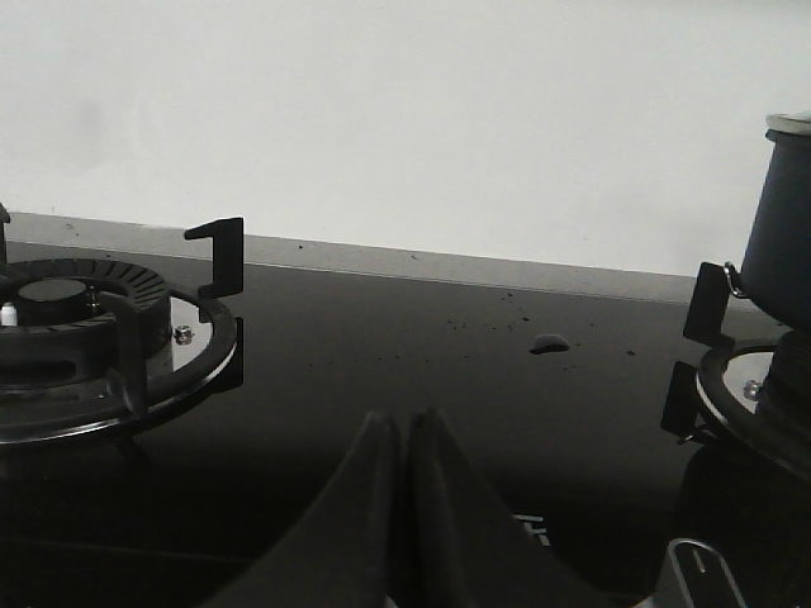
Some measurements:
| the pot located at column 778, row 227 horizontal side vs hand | Right |
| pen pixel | Not in the image |
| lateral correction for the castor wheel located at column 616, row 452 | No castor wheel in this image |
